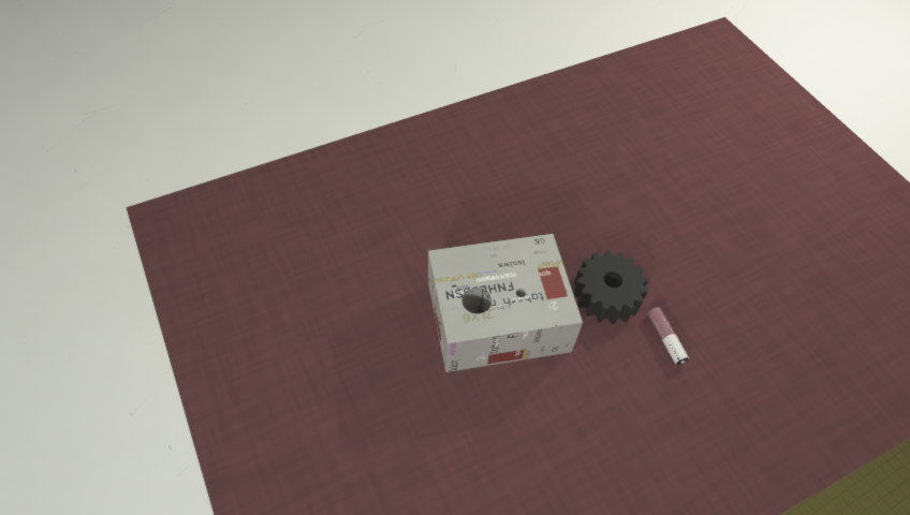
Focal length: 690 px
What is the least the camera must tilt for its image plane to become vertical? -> 55 degrees
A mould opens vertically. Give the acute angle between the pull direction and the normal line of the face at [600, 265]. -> 0 degrees
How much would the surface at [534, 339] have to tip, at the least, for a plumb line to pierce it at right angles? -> 90 degrees
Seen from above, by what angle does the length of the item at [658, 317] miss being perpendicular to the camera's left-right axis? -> 21 degrees
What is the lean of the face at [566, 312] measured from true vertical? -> 90 degrees
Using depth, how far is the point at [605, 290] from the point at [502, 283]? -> 3 inches
